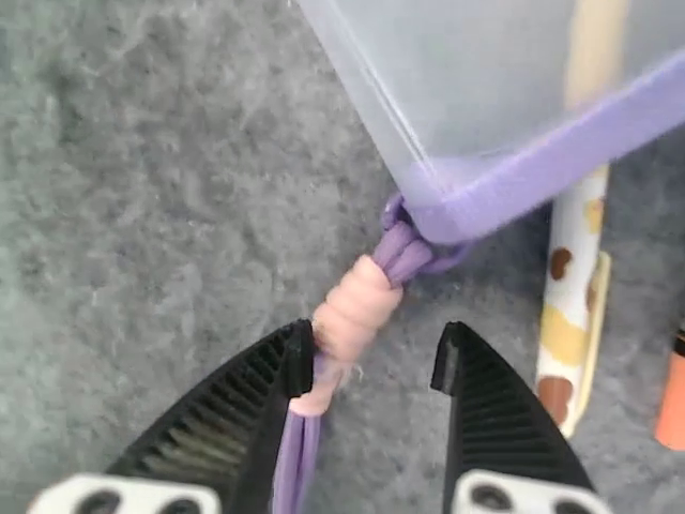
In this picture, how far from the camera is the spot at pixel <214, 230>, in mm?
The camera is 130 millimeters from the spot at pixel <214, 230>.
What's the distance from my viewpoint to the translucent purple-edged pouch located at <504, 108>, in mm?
It's roughly 116 millimeters from the lens.
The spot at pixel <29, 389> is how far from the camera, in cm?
The depth is 14.8 centimeters.
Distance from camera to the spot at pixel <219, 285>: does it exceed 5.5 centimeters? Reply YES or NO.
YES.
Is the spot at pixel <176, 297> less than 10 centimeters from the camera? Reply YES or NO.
NO.
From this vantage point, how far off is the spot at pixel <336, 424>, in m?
Roughly 0.144 meters from the viewpoint.
